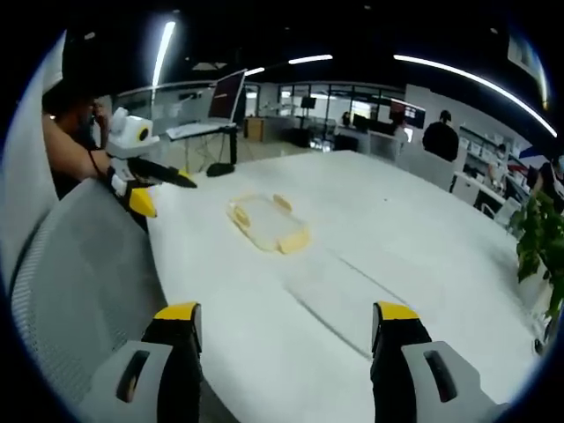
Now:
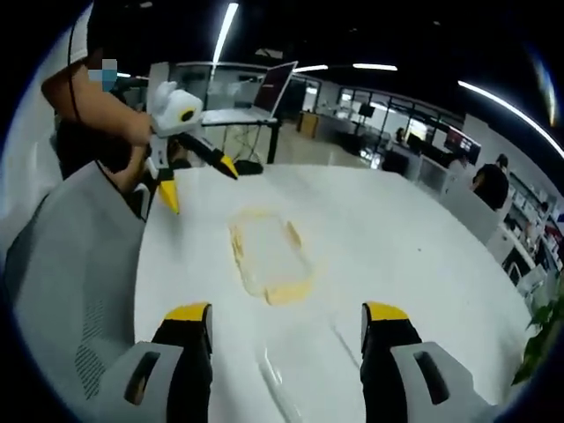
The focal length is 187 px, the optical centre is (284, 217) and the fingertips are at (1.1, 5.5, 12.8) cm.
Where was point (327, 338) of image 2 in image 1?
[338, 268]
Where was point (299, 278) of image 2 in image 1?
[299, 232]
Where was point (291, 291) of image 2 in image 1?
[297, 242]
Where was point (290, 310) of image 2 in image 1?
[301, 254]
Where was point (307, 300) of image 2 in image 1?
[312, 245]
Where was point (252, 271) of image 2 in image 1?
[259, 235]
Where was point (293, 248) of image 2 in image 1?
[285, 213]
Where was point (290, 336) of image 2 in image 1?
[309, 271]
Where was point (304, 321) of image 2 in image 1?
[316, 259]
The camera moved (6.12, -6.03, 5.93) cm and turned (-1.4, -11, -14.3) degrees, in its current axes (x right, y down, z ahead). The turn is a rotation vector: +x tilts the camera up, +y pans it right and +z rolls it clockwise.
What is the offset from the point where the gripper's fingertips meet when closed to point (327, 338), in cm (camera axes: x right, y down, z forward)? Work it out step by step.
In image 1: (338, 268)
Lens distortion: too large to triangulate
Estimated depth ≈ 19.9 cm
Right of the camera ≈ 5.5 cm
Down from the camera ≈ 15.6 cm
Offset = (right, down, depth) - fingertips = (5.5, 15.6, 19.9) - (1.1, 5.5, 12.8) = (4.4, 10.1, 7.1) cm
Is that point where the fingertips would close? no
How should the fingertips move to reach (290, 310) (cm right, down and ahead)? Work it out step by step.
In image 1: (301, 254)
Lens distortion: too large to triangulate
Estimated depth ≈ 22.8 cm
Right of the camera ≈ 0.7 cm
Down from the camera ≈ 12.5 cm
Offset = (right, down, depth) - fingertips = (0.7, 12.5, 22.8) - (1.1, 5.5, 12.8) = (-0.4, 7.0, 10.0) cm
Is that point where the fingertips would close? no
